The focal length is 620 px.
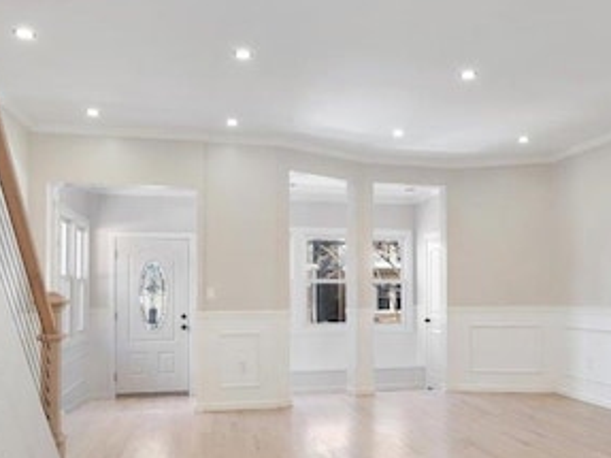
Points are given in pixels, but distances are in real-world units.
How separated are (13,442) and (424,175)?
5.55 meters

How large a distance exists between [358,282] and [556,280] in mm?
2259

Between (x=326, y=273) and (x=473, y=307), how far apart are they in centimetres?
260

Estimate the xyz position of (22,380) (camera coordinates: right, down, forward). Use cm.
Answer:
(-120, 65, 270)

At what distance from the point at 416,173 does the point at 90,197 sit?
12.7 feet

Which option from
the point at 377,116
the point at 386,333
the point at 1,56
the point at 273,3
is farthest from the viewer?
the point at 386,333

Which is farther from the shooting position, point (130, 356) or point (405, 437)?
point (130, 356)

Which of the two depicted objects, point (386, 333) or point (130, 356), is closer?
point (130, 356)

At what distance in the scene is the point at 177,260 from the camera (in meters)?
7.90

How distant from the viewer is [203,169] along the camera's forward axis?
624 cm

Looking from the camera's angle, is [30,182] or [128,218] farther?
[128,218]

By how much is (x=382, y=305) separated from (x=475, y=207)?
2.69 m

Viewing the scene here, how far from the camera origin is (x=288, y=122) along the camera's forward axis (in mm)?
5836

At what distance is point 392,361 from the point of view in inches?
358

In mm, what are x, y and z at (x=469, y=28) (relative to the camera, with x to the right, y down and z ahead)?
(994, -1192, 3774)

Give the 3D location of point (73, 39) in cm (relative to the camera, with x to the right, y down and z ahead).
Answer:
(-143, -116, 406)

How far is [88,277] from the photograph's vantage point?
7.53 m

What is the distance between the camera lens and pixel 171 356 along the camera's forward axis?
7.73m

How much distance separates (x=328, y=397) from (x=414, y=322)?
2.86m

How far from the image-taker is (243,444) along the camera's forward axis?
4812 mm

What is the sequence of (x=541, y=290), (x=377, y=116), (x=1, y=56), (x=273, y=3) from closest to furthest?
1. (x=273, y=3)
2. (x=1, y=56)
3. (x=377, y=116)
4. (x=541, y=290)

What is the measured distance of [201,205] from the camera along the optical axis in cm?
620

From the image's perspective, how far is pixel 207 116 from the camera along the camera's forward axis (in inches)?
222
